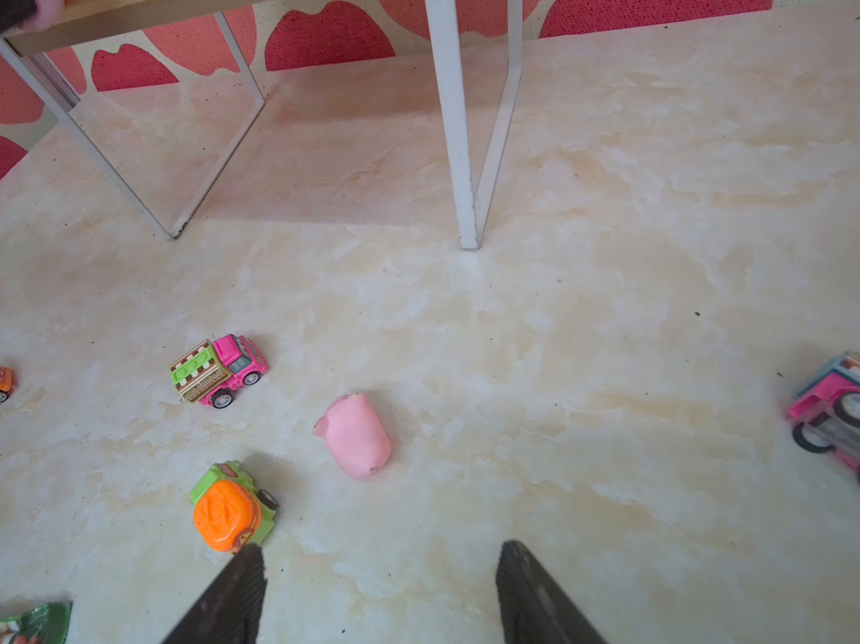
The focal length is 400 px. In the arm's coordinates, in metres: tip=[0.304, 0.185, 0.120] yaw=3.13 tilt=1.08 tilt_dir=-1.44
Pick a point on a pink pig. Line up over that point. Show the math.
Pink pig: pixel (352, 431)
Spot straight below the gripper: (439, 591)
Gap right in the picture ≈ -0.034 m
Gap up in the picture ≈ 0.067 m
Picture right, in the arm's axes = (cos(yaw), sin(yaw)) = (cos(3.13), sin(3.13)) = (-1.000, 0.012)
Picture up, in the arm's axes = (-sin(yaw), cos(yaw)) = (-0.012, -1.000)
Move = gap right * picture right + gap up * picture up = -0.034 * (-1.000, 0.012) + 0.067 * (-0.012, -1.000) = (0.033, -0.067) m
Goal = tip + move = (0.304, 0.185) + (0.033, -0.067) = (0.337, 0.118) m
Length of the move = sqrt(0.033^2 + (-0.067)^2) = 0.075 m
Lined up before the move (within 0.02 m)? 0.075 >= 0.02, so no
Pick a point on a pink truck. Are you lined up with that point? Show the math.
Pink truck: pixel (848, 401)
Spot straight below the gripper: (439, 591)
Gap right in the picture ≈ 0.167 m
Gap up in the picture ≈ 0.052 m
Picture right, in the arm's axes = (cos(yaw), sin(yaw)) = (cos(3.13), sin(3.13)) = (-1.000, 0.012)
Picture up, in the arm's axes = (-sin(yaw), cos(yaw)) = (-0.012, -1.000)
Move = gap right * picture right + gap up * picture up = 0.167 * (-1.000, 0.012) + 0.052 * (-0.012, -1.000) = (-0.168, -0.050) m
Goal = tip + move = (0.304, 0.185) + (-0.168, -0.050) = (0.136, 0.135) m
Length of the move = sqrt((-0.168)^2 + (-0.050)^2) = 0.175 m
Lined up (within 0.02 m)? 0.175 >= 0.02, so no
